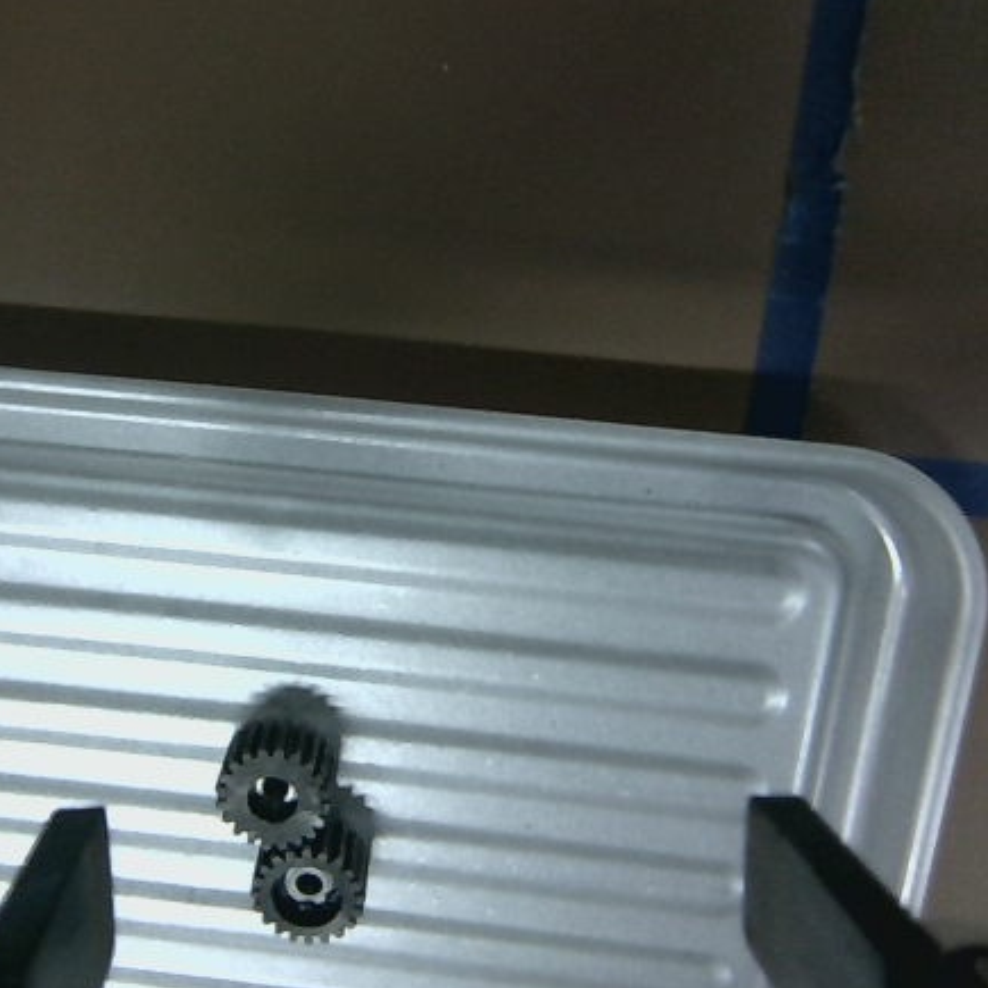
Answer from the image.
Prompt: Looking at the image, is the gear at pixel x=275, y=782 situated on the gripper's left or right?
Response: Left.

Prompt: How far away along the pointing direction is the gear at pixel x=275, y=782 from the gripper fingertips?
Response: About 3.9 centimetres.

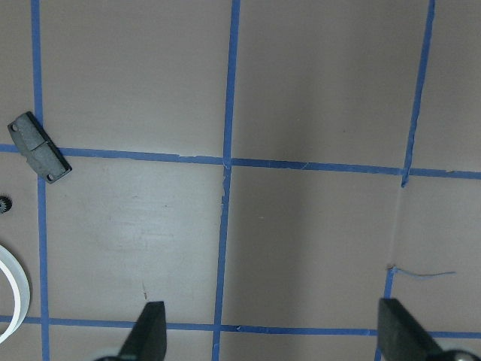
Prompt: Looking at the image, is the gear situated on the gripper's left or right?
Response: Left.

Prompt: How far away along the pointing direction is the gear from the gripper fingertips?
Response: About 29.0 centimetres.

